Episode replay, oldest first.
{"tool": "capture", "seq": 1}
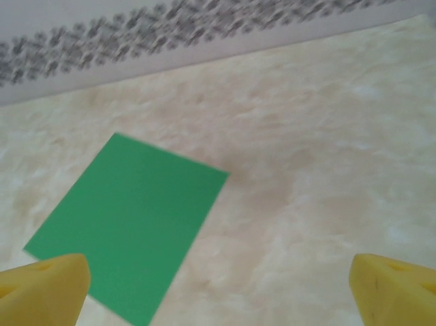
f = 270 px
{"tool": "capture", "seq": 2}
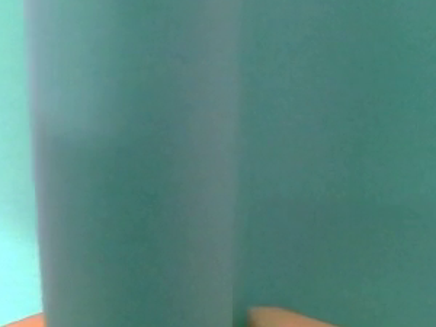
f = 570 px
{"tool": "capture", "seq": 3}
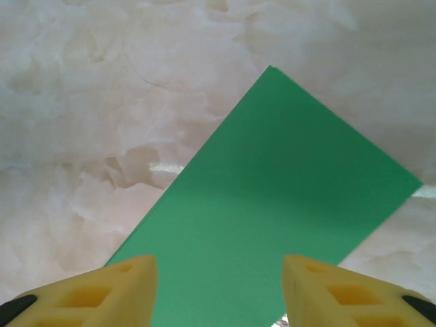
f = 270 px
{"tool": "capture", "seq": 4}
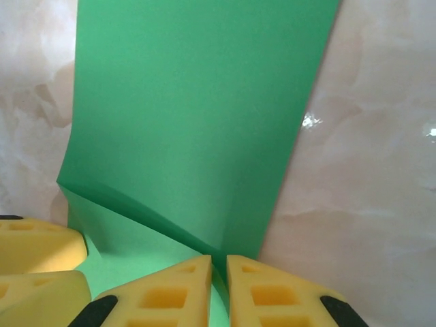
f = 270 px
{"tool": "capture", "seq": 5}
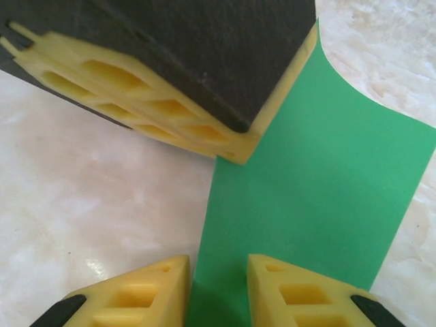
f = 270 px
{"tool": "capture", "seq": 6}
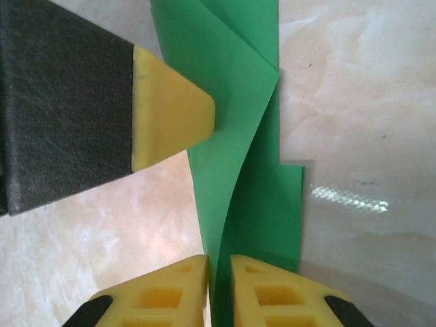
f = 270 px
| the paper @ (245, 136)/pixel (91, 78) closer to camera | Pixel (91, 78). |
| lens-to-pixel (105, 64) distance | 0.062 metres. |
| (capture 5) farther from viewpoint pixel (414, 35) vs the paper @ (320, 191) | Pixel (414, 35). |
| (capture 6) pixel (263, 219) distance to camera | 0.097 metres. |
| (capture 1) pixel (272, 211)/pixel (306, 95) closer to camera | Pixel (272, 211). |
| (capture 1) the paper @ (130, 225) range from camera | 0.307 metres. |
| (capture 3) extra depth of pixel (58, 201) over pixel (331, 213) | 0.047 metres. |
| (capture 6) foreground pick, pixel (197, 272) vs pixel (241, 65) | Pixel (197, 272). |
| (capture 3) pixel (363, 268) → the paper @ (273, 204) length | 0.055 metres. |
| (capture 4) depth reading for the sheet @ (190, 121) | 0.092 metres. |
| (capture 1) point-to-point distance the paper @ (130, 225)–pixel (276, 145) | 0.200 metres. |
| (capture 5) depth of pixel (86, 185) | 0.112 metres. |
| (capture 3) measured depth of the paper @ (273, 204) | 0.146 metres. |
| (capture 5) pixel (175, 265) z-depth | 0.080 metres. |
